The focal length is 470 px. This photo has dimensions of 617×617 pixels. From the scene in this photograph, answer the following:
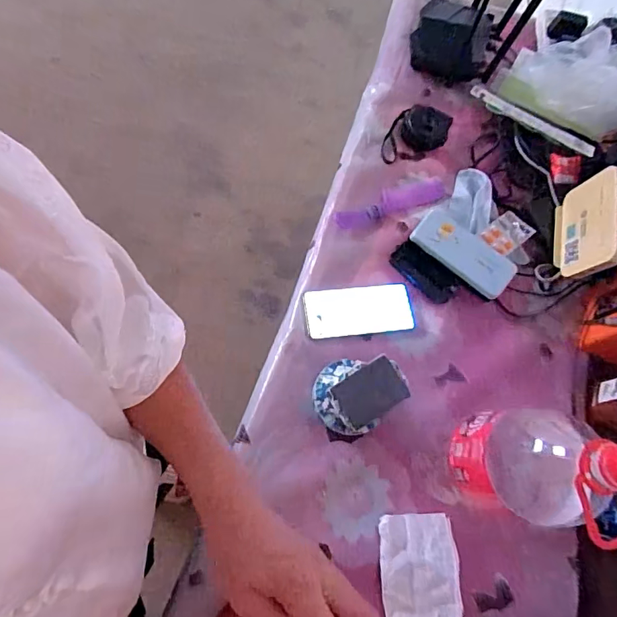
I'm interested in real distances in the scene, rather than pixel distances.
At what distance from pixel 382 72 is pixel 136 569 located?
899 mm

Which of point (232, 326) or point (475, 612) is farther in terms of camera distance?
point (232, 326)

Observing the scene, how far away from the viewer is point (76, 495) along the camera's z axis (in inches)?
10.20

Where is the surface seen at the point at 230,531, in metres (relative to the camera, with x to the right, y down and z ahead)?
(-0.060, 0.167, 0.358)

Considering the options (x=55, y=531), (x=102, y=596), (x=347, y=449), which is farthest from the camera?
(x=347, y=449)

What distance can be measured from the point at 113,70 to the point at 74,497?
1950mm

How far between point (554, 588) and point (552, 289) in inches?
16.61

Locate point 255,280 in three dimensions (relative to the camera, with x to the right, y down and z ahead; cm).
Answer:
(-19.0, -10.1, 164.6)

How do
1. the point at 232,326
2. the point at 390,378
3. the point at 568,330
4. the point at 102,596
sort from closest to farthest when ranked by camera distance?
1. the point at 102,596
2. the point at 390,378
3. the point at 568,330
4. the point at 232,326

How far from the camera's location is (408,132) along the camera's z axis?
2.790 ft

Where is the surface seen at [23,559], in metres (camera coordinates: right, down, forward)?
(-0.144, 0.126, 0.231)

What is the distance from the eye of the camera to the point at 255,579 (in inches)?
13.68

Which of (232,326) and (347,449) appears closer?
(347,449)

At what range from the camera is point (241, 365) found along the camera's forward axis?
1.600 metres

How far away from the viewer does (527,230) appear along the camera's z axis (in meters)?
0.803

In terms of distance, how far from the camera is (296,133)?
181.7cm

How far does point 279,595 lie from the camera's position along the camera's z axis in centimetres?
34.1

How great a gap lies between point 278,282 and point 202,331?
31.6cm

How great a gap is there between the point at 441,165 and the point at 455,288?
241mm

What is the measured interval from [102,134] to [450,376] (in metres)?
1.678

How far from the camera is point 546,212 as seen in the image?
811mm

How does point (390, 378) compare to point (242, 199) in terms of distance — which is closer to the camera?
point (390, 378)

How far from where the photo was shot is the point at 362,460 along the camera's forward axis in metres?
0.665
